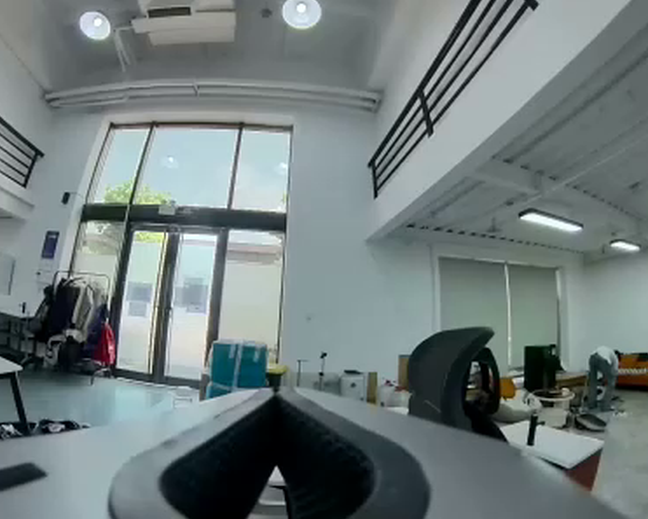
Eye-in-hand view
Depth of point column 193, row 42 from the viewer, in feet? Digits only.
=> 9.6
Is point column 245, row 360 or point column 516, row 235 the nearer one?
=> point column 245, row 360
How far into the scene is point column 381, row 42, counting from the camera, in feet? Digits only.
=> 9.7
Tell me if point column 505, row 357 is farther away than point column 516, row 173.
=> Yes.
